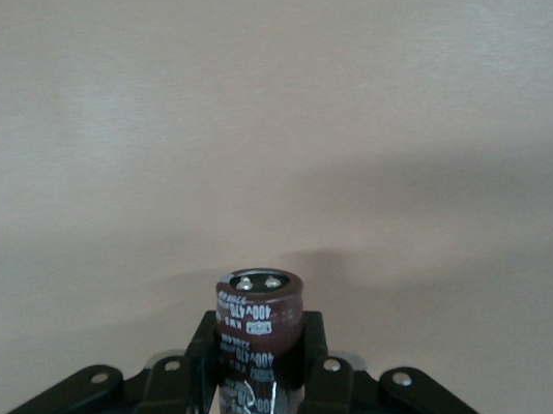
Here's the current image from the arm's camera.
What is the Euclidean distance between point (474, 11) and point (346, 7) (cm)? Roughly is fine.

About 6 cm

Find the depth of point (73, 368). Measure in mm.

About 213 mm

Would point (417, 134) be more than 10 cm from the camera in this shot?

Yes

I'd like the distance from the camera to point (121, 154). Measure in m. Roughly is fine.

About 0.20 m

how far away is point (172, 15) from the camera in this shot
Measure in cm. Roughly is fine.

About 19 cm

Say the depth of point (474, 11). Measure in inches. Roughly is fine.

About 7 in

